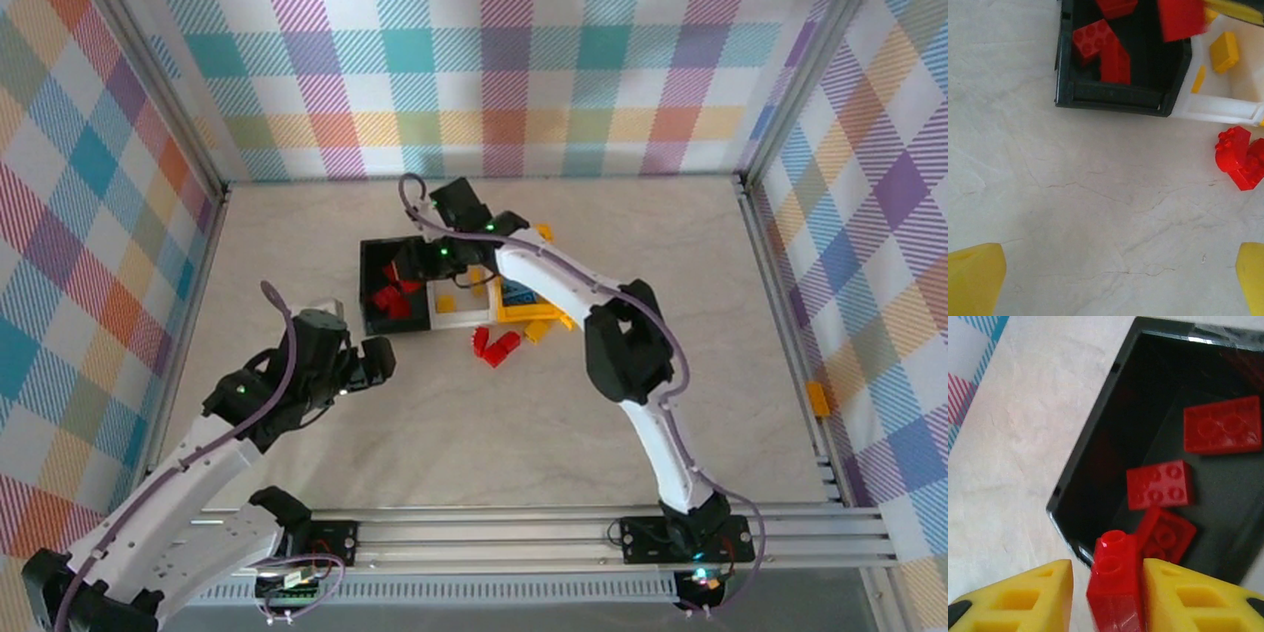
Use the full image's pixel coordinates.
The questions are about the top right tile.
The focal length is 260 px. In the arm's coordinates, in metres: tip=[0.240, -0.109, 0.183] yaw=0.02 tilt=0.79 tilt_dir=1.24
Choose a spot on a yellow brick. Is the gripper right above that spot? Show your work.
Yellow brick: at (1225, 51)
Where the gripper would land: (1061, 242)
Error right in the picture ≈ 0.191 m
Error up in the picture ≈ 0.230 m
Picture right, in the arm's axes = (cos(yaw), sin(yaw)) = (cos(0.02), sin(0.02)) = (1.000, 0.020)
Picture up, in the arm's axes = (-sin(yaw), cos(yaw)) = (-0.020, 1.000)
Move = error right · picture right + error up · picture up = 0.191 · (1.000, 0.020) + 0.230 · (-0.020, 1.000) = (0.186, 0.234) m
Goal = tip + move = (0.240, -0.109) + (0.186, 0.234) = (0.426, 0.125) m
Distance to move = √(0.186² + 0.234²) = 0.299 m
Lined up (within 0.02 m)? 0.299 ≥ 0.02, so no
